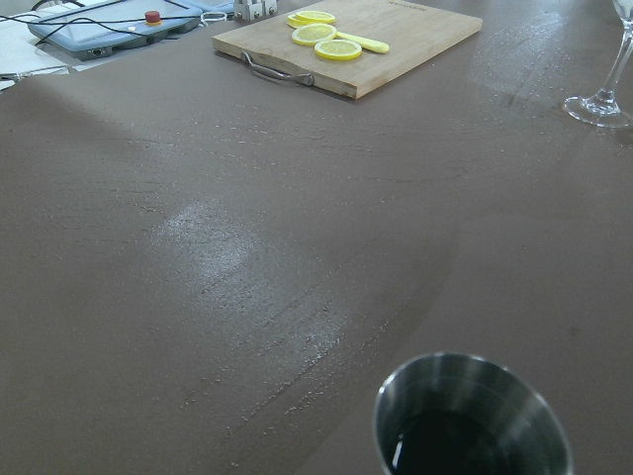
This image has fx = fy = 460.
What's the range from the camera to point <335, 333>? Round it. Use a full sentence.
The distance between the camera and point <335, 333> comes out to 0.28 m.
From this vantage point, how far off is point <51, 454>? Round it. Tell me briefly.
The z-distance from the camera to point <51, 454> is 0.22 m.
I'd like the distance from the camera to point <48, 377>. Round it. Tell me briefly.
Measured from the camera, point <48, 377> is 0.25 m away.
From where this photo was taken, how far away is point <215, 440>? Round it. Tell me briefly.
The depth of point <215, 440> is 0.23 m.
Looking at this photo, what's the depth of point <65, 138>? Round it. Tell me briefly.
From the lens, point <65, 138> is about 0.44 m away.
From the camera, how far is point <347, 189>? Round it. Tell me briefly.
From the lens, point <347, 189> is about 0.39 m away.
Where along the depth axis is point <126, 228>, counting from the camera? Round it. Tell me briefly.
Point <126, 228> appears at a camera distance of 0.35 m.
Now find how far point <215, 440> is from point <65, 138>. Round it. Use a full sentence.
Measured point to point, point <65, 138> and point <215, 440> are 0.35 m apart.
